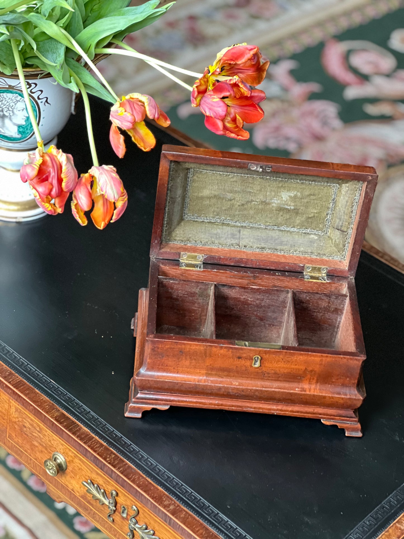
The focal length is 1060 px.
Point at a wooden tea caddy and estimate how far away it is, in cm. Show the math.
Pixel: (254, 287)
Endpoints: (243, 411), (263, 156)
Apparent span = sqrt((263 - 243)^2 + (411 - 156)^2) = 256 px
Actual span ≈ 27.4 cm
Depth = focal length * actual span / apparent span = 1060 * 27.4 / 256 = 113.5 cm
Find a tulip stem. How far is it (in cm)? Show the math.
Pixel: (27, 94)
Endpoints: (12, 39), (42, 148)
Apparent span = sqrt((42 - 12)^2 + (148 - 39)^2) = 113 px
Actual span ≈ 10.9 cm
Depth = focal length * actual span / apparent span = 1060 * 10.9 / 113 = 102.2 cm
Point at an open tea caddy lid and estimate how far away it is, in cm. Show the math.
Pixel: (262, 212)
Endpoints: (156, 204), (367, 220)
Apparent span = sqrt((367 - 156)^2 + (220 - 204)^2) = 212 px
Actual span ≈ 22.8 cm
Depth = focal length * actual span / apparent span = 1060 * 22.8 / 212 = 114.0 cm
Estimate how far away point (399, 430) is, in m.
1.109
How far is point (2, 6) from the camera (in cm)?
102.6
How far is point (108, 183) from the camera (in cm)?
97.3
